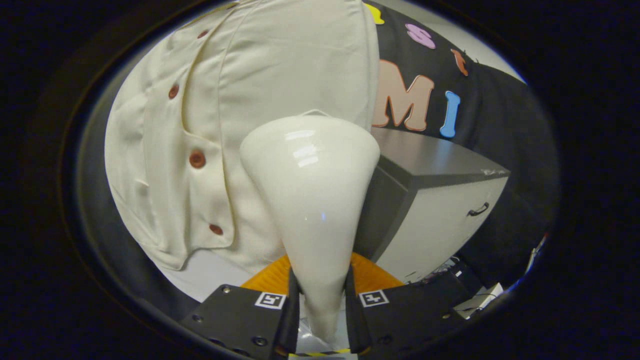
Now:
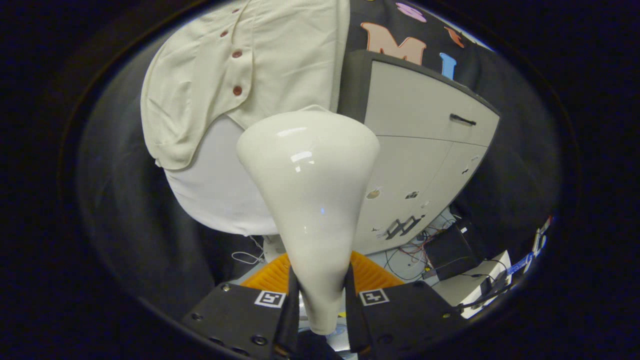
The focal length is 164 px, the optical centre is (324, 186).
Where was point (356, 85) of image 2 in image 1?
[381, 219]
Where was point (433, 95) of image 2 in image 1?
[457, 200]
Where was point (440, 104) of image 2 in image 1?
[460, 204]
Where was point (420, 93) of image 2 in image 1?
[446, 205]
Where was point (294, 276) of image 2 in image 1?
on the gripper
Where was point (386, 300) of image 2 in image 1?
on the gripper
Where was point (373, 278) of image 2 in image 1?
on the gripper
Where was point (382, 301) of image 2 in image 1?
on the gripper
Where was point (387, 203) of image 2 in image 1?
hidden
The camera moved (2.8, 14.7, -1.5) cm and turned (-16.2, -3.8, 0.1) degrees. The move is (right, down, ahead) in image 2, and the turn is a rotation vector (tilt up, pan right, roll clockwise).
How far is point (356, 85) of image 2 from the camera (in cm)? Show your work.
Same point in image 1: (381, 219)
Lens distortion: too large to triangulate
Depth ≈ 17.5 cm
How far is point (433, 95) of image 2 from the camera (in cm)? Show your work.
Same point in image 1: (457, 200)
Lens distortion: too large to triangulate
Depth ≈ 18.5 cm
